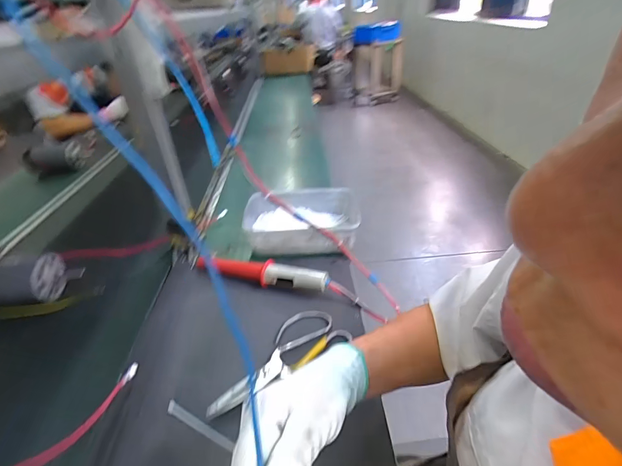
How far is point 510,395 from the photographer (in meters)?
0.231

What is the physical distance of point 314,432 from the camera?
0.245 m

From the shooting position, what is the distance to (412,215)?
208.9cm

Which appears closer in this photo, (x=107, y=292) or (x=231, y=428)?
(x=231, y=428)

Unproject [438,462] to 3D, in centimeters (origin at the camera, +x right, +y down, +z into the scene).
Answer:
(15.5, 28.0, 42.7)

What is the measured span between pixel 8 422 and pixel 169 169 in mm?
512

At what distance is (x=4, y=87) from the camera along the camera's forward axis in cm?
146.5

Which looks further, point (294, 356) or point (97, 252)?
point (97, 252)

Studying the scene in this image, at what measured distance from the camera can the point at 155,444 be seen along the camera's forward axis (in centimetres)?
38.6

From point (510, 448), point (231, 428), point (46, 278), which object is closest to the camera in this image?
point (510, 448)

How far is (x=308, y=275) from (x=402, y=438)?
82.2 centimetres

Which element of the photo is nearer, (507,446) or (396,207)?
(507,446)

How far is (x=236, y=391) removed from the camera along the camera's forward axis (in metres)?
0.426

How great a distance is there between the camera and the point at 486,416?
24.1cm

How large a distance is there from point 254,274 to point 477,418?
0.409 metres

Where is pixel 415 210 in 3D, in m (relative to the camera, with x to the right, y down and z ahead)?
(0.656, -0.143, 2.140)

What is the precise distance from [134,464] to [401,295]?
4.305 feet

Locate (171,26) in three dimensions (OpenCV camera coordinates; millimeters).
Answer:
(-212, -314, 497)

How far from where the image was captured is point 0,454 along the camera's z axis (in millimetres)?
563

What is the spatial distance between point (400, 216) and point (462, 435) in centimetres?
182.5

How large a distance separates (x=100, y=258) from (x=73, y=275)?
0.091 m

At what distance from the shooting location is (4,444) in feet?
1.863

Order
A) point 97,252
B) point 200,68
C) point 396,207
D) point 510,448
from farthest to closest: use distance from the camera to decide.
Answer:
1. point 396,207
2. point 97,252
3. point 200,68
4. point 510,448
